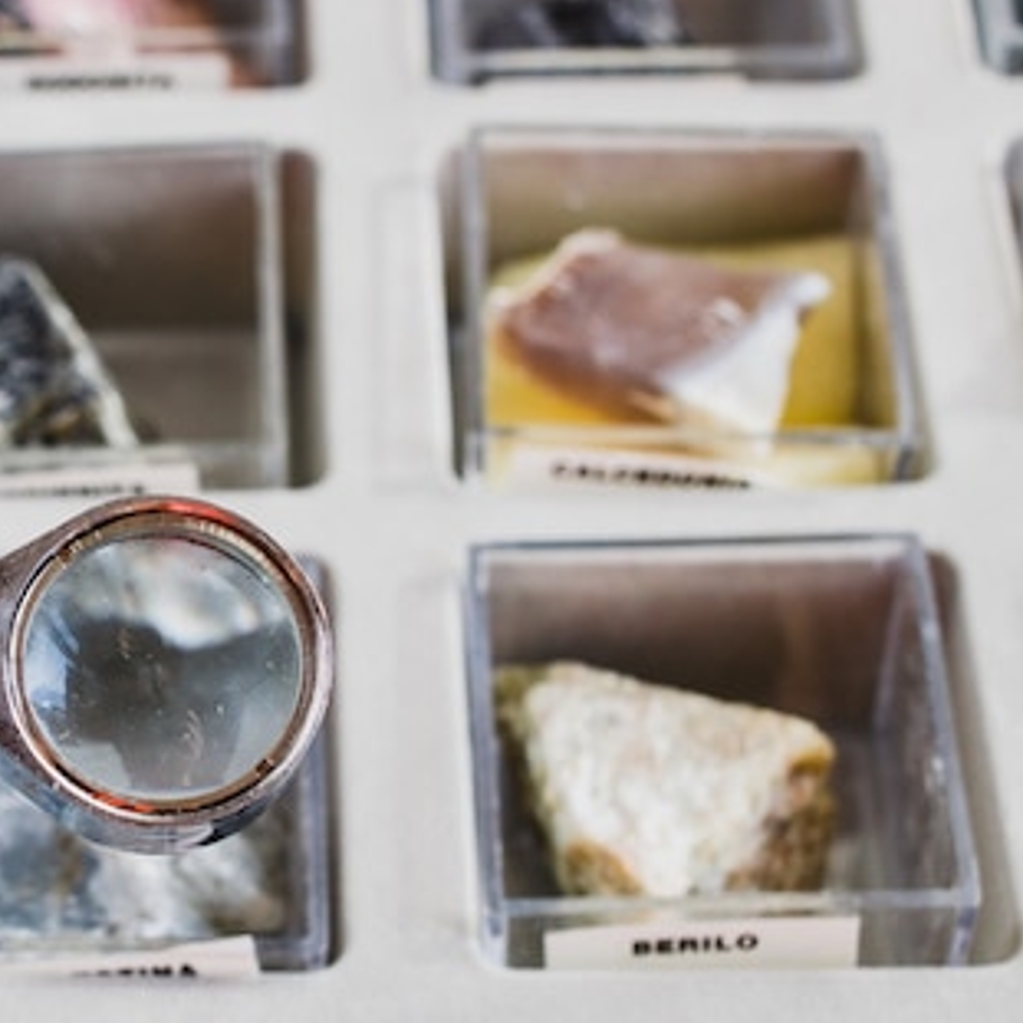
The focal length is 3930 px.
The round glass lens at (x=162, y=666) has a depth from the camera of 28.9 cm.
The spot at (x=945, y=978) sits 32.3 cm from the camera.
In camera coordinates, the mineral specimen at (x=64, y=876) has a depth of 34.5 cm.
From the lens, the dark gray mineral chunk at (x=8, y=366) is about 37.5 cm away.
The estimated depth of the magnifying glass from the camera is 28.5 cm.
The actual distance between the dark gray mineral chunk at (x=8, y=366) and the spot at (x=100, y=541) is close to 9.0 cm.
